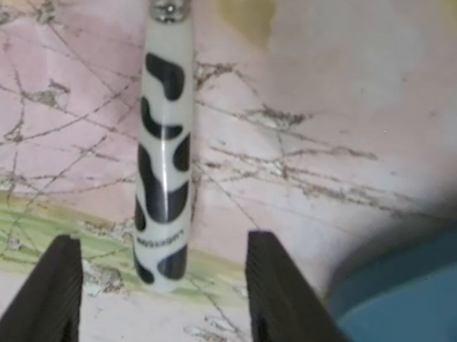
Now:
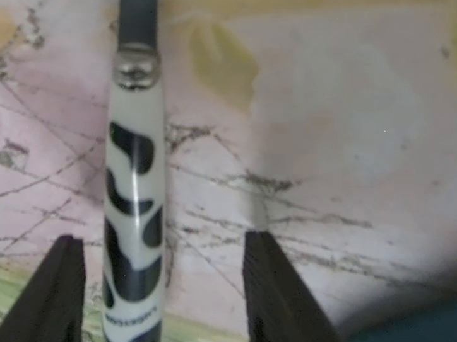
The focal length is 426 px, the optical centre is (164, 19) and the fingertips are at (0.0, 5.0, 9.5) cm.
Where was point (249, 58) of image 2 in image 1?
out of view
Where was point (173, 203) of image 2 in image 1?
[198, 138]
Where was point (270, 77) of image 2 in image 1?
[285, 16]
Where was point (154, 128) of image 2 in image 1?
[184, 59]
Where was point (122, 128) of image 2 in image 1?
[157, 57]
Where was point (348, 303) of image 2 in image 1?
[356, 235]
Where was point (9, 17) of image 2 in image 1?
out of view
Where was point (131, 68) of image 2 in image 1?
[165, 3]
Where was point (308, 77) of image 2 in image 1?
[319, 15]
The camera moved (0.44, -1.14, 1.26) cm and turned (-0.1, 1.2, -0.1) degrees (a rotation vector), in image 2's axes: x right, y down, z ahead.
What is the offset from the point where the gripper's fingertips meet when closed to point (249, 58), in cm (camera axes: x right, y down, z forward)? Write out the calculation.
Same point in image 1: out of view, so can't triangulate
Depth by eye: about 8.1 cm
Right of the camera = (x - centre x) * depth / focal length = (249 - 164) * 8.1 / 426 = 1.6 cm
Down from the camera = (y - centre y) * depth / focal length = (58 - 19) * 8.1 / 426 = 0.7 cm
From the fingertips = (right, down, depth) - fingertips = (1.6, 0.7, 8.1) - (0.0, 5.0, 9.5) = (1.6, -4.3, -1.4) cm
Between the fingers? no
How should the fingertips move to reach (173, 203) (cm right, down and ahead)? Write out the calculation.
Same point in image 1: (198, 138)
Lens distortion: small
Corrected for the turn = (198, 138) rotated by (0.1, -1.2, 0.1) degrees = (189, 137)
Disparity in y = 137 - 203 = -66 px
Pixels from centre = 137 - 19 = 118 px
Depth = (focal length * move down - pixels from centre * move ahead) / disparity = (426 * (-1.14) - 118 * 1.26) / (-66) = (-485.64 - 148.68) / (-66) = -634.32 / (-66) = 9.6 cm
Right of the camera: about 0.2 cm
Down from the camera: about 3.9 cm
From the fingertips = (right, down, depth) - fingertips = (0.2, 3.9, 9.6) - (0.0, 5.0, 9.5) = (0.2, -1.1, 0.1) cm
Between the fingers? maybe
